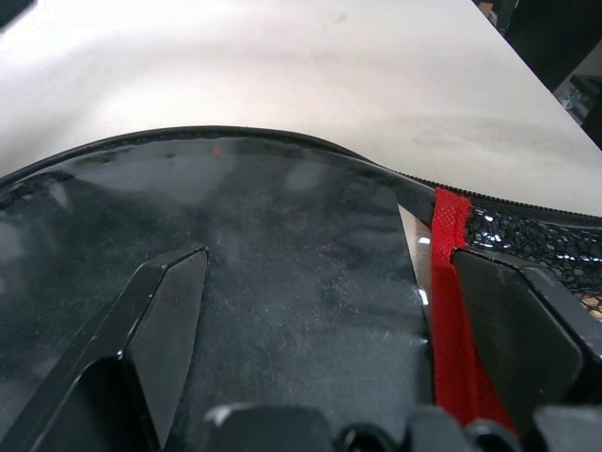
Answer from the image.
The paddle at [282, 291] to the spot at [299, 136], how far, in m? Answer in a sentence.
The distance of the paddle at [282, 291] from the spot at [299, 136] is about 0.078 metres.
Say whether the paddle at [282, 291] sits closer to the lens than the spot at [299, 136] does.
Yes
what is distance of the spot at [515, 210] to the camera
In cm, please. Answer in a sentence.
Measured from the camera, the spot at [515, 210] is 12.8 centimetres away.
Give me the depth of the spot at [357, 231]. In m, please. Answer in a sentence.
The distance from the camera to the spot at [357, 231] is 0.126 metres.
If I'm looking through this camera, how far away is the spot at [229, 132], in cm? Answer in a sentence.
Along the camera's viewing axis, the spot at [229, 132] is 16.2 centimetres out.
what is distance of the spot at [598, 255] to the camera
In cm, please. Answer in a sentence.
From the viewpoint of this photo, the spot at [598, 255] is 11.2 centimetres away.
